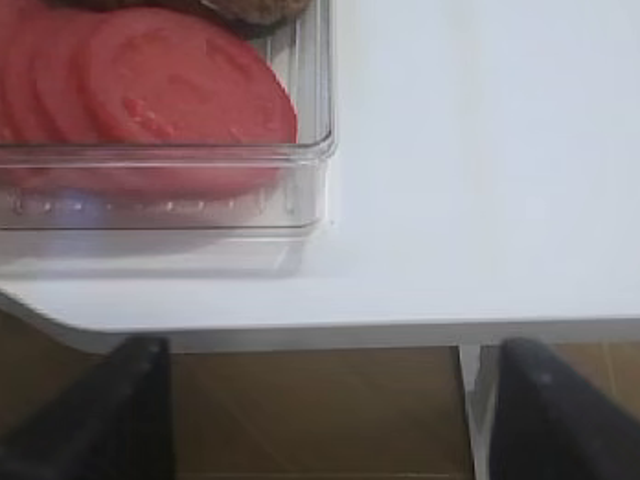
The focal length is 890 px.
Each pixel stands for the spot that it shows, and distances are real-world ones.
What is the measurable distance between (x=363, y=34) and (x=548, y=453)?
30.9 centimetres

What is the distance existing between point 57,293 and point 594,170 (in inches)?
7.95

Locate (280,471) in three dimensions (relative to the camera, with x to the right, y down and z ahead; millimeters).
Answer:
(-52, 304, 1188)

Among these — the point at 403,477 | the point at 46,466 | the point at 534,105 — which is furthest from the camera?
the point at 403,477

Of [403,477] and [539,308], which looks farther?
[403,477]

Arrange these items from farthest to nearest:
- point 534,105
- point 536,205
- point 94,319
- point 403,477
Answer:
point 403,477 > point 534,105 > point 536,205 > point 94,319

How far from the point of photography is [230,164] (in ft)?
0.946

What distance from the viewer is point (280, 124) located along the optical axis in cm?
33.3

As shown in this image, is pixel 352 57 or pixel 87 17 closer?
pixel 87 17

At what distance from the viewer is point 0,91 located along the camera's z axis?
1.007 ft

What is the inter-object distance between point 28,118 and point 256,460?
3.140 feet

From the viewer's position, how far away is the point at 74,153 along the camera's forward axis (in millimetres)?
285

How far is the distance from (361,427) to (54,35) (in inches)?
37.93

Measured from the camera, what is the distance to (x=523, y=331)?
1.014 feet

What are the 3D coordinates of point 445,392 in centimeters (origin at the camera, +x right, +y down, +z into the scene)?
(17.3, 21.0, 123.8)

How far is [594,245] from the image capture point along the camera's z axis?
1.053 ft

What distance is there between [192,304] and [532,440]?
0.712 ft

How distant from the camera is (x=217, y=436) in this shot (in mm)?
1221

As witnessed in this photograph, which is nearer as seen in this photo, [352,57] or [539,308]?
[539,308]

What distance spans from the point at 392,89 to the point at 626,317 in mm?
131

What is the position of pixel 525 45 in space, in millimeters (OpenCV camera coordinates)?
(87, -83, 380)

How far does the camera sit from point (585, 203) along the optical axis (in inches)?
13.06

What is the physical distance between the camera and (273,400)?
1.247m
